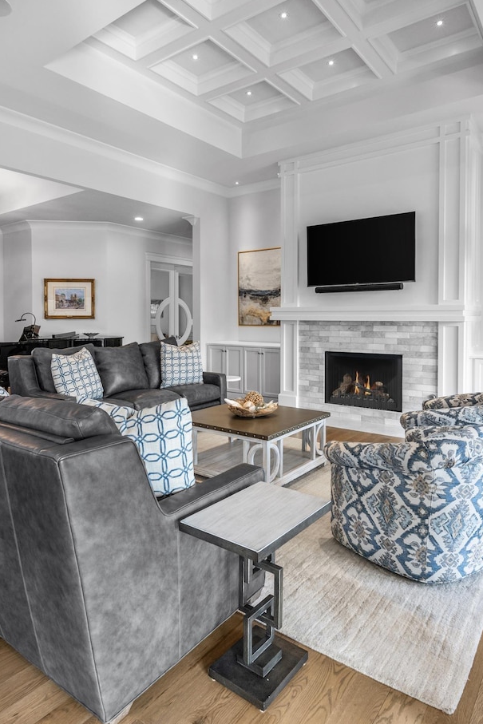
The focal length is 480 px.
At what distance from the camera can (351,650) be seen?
1805 millimetres

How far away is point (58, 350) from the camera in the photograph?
4.73 metres

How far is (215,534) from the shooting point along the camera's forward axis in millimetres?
1419

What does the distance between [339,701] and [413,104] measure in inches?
186

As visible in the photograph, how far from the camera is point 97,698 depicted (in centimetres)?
142

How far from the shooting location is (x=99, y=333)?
305 inches

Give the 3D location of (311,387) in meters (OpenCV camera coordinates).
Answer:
(0.84, 0.31, 5.78)

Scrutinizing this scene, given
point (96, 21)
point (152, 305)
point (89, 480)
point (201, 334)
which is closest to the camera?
point (89, 480)

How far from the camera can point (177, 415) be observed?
1762 millimetres

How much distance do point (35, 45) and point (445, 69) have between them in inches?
132

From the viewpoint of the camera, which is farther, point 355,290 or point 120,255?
point 120,255

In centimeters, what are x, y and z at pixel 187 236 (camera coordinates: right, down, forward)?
(-99, -229, 881)

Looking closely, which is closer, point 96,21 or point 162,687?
point 162,687

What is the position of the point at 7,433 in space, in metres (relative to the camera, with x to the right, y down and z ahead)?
(-0.73, 0.22, 1.51)

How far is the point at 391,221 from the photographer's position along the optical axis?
4.98 meters

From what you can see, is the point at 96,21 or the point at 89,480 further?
the point at 96,21

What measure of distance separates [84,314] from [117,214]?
1.80m

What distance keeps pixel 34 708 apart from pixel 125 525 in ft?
2.32

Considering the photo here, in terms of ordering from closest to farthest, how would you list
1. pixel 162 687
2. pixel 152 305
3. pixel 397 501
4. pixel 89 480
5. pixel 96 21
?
pixel 89 480, pixel 162 687, pixel 397 501, pixel 96 21, pixel 152 305

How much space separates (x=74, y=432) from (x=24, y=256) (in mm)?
7157

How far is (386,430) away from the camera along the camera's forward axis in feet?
16.9

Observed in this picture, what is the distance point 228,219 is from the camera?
7.07 m

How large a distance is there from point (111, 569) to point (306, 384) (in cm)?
458
